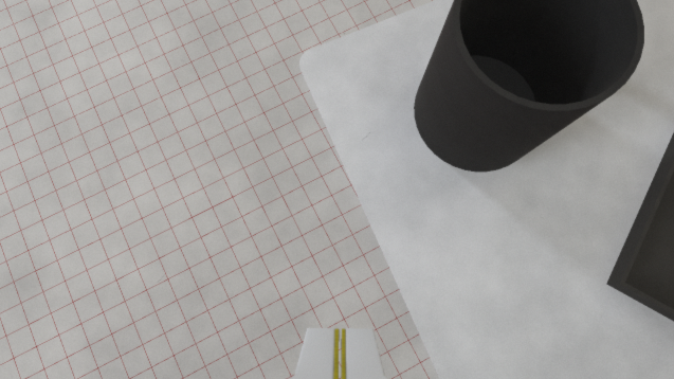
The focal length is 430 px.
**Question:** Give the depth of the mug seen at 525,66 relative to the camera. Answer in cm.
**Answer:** The mug seen at 525,66 sits about 27.8 centimetres away.

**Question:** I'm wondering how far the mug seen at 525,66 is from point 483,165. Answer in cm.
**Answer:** ~7.4 centimetres

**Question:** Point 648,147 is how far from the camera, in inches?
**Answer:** Approximately 11.1 inches.

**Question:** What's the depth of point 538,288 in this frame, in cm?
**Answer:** Estimated at 26.2 centimetres.

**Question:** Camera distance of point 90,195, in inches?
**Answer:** Maybe 11.0 inches.

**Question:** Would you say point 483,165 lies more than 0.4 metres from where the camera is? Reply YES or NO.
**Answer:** NO.

